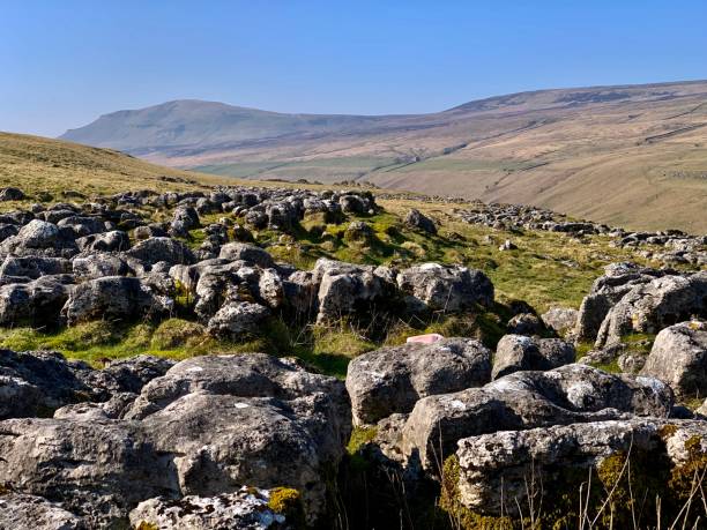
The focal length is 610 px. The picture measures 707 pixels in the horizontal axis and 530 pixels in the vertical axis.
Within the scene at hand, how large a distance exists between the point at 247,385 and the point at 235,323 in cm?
916

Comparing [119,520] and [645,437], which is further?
[645,437]

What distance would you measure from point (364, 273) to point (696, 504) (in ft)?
53.3

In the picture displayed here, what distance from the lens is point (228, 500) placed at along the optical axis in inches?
257

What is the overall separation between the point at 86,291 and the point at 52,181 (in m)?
54.1

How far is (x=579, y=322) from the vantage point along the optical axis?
80.0ft

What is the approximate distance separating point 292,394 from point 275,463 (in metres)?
3.95

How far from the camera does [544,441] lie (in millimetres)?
7961

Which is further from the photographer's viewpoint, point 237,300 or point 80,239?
point 80,239

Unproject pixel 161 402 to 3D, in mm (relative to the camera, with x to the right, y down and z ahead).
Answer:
(-3252, 2324, 10234)

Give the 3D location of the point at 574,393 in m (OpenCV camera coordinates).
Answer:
(4.12, 2.39, 11.28)

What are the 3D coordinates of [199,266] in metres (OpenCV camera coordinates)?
(-6.11, 0.05, 23.98)

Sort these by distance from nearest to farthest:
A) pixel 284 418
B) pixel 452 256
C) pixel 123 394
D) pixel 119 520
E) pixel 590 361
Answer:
pixel 119 520
pixel 284 418
pixel 123 394
pixel 590 361
pixel 452 256

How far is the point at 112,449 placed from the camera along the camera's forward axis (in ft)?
23.7

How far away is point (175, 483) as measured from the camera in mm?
7238

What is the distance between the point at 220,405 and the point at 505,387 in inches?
188

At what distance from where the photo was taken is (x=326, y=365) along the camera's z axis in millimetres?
19734

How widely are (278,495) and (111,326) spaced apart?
15997mm

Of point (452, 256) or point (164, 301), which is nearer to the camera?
point (164, 301)

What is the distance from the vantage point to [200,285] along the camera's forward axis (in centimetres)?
2230

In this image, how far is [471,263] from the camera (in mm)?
43312

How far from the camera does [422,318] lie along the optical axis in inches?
914

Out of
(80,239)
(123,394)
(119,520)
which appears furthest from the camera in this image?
(80,239)
